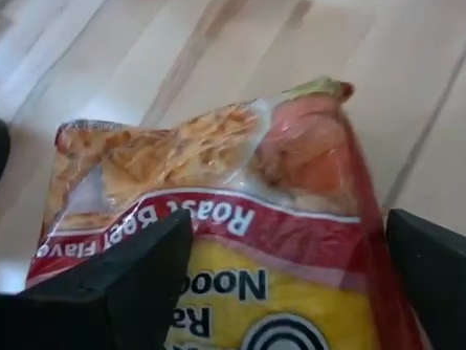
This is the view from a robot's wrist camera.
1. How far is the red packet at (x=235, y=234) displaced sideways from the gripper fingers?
Left: 17mm.
